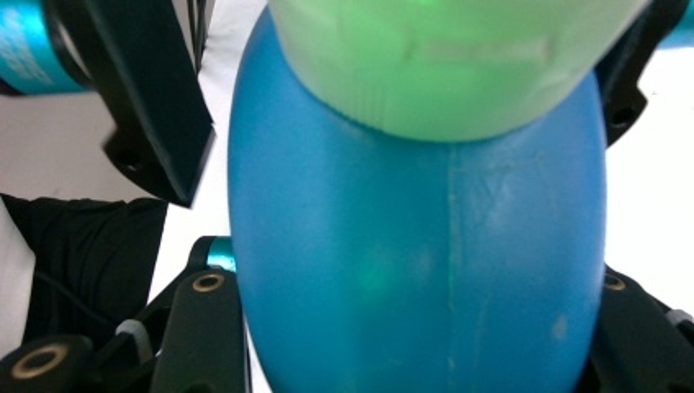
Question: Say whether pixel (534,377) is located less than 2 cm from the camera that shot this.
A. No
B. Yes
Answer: A

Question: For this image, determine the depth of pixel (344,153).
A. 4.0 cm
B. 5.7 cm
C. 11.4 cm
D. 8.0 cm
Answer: A

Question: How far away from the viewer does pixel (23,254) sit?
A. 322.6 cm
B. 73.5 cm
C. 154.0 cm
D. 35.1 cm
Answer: D

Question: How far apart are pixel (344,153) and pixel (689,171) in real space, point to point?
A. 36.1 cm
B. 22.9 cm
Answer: A

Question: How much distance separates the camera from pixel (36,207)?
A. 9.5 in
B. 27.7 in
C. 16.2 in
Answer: C

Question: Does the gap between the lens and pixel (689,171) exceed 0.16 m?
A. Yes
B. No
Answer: A

